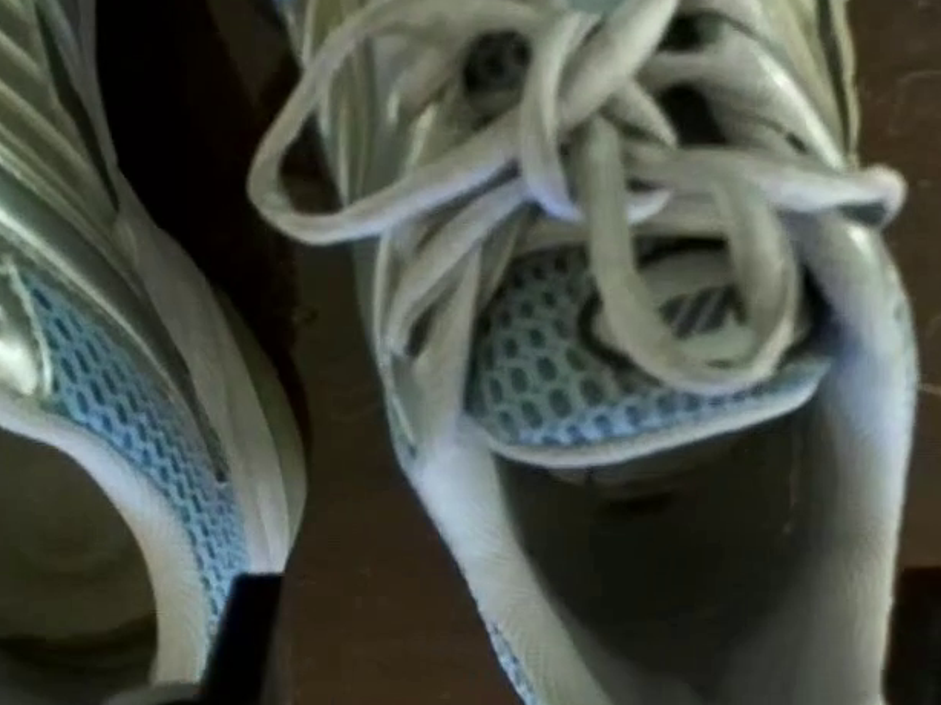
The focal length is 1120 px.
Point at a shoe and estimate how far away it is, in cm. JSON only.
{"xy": [570, 95], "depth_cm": 12.5}
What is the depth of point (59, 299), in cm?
15.9
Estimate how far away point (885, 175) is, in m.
0.137
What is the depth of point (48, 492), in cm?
23.3
